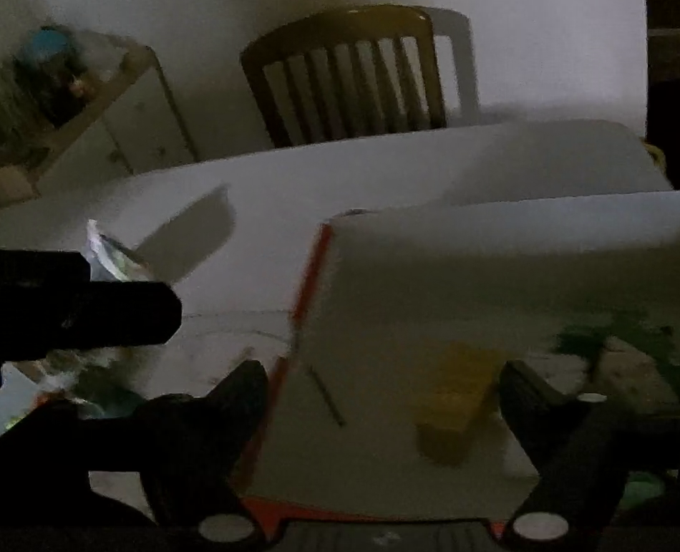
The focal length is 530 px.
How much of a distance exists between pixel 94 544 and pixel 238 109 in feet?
4.78

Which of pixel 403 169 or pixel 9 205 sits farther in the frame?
pixel 9 205

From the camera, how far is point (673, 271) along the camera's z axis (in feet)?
1.09

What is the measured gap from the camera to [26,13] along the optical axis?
1216 millimetres

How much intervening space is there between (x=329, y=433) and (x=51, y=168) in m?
0.88

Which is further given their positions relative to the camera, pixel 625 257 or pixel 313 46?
pixel 313 46

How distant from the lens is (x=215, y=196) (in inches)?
26.47

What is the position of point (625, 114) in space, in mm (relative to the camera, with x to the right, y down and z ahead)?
(764, -430, 1247)

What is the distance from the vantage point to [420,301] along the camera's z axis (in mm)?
407

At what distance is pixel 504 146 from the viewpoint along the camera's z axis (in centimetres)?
58.3

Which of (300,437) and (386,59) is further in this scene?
(386,59)

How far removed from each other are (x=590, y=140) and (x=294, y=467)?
0.48 metres

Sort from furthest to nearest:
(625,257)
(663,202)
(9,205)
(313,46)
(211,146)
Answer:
(211,146), (313,46), (9,205), (625,257), (663,202)

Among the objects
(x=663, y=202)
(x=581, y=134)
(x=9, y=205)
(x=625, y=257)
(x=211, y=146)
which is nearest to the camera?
(x=663, y=202)

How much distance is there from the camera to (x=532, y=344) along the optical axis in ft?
1.24

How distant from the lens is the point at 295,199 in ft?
2.02

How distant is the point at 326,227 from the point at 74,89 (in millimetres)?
1088

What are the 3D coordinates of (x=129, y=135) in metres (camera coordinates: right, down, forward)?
(-0.518, -0.332, 1.205)

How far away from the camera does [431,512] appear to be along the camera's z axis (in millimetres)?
309

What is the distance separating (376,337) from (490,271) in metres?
0.11

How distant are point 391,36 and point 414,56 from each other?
0.304 feet

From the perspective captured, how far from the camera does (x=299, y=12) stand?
119.9cm

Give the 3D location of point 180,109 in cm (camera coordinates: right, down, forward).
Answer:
(-46.1, -46.6, 142.8)
